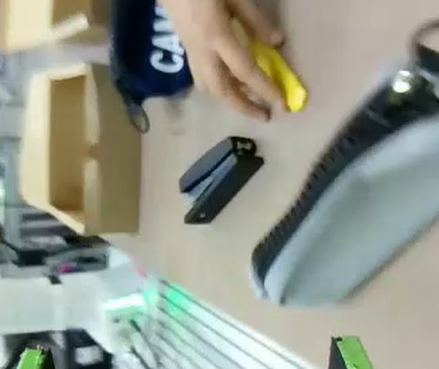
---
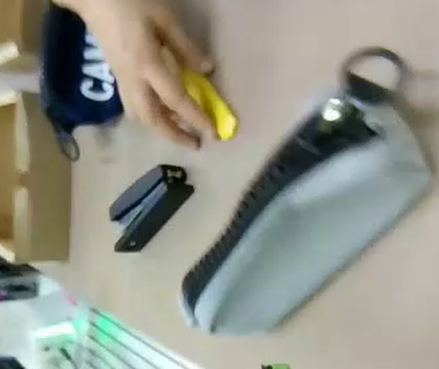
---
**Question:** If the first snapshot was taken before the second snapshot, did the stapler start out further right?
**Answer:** Yes

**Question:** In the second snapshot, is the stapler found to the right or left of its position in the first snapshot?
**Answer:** Left

